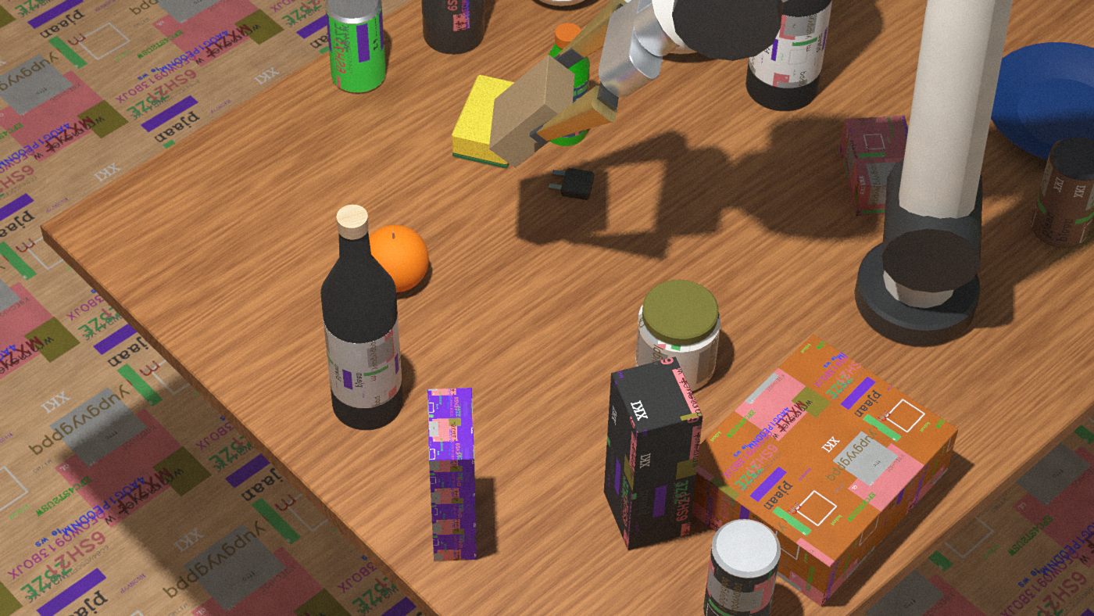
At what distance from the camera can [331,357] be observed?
2240 millimetres

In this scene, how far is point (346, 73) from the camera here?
2.598 m

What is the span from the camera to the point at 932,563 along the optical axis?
316.2cm

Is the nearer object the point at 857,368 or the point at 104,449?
the point at 857,368

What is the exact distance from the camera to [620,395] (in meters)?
2.092

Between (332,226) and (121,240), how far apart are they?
239 mm

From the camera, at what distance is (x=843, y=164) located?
8.410ft

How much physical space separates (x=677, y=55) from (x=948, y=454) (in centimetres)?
67.1

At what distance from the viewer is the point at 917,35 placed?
270.3cm

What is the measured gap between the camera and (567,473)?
228.4cm

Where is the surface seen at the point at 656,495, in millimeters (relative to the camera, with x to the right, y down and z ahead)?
(108, 185, 2160)

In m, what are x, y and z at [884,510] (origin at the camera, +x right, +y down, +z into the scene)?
(0.336, 0.202, 2.176)

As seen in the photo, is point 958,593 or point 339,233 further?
point 958,593

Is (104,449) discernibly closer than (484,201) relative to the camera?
No

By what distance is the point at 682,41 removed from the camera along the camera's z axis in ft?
6.959

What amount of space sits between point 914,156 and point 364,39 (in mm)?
693

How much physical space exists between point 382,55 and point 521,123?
1.324 feet
